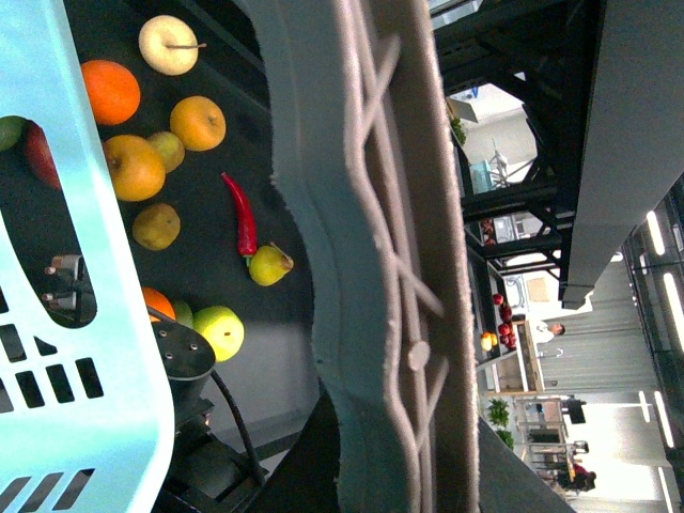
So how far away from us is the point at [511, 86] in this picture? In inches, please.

29.0 in

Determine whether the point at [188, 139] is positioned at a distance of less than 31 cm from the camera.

no

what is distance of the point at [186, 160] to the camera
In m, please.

0.662 m

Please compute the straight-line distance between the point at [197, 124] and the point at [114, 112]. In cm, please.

12.6 cm

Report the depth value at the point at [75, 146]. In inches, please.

7.3 in

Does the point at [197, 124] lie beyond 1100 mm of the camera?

no

